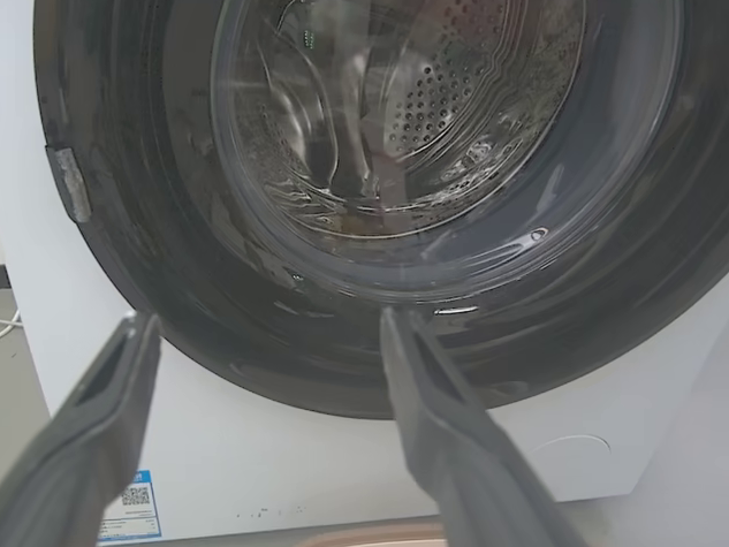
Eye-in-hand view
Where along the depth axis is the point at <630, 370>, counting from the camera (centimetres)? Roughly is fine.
about 57 centimetres

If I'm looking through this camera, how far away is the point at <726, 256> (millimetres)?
about 445 millimetres

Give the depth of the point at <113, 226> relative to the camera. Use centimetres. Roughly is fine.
about 34 centimetres

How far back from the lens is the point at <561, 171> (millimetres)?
about 461 millimetres

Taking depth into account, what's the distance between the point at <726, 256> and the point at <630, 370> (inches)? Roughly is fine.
about 6 inches

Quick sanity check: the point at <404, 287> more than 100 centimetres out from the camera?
nope

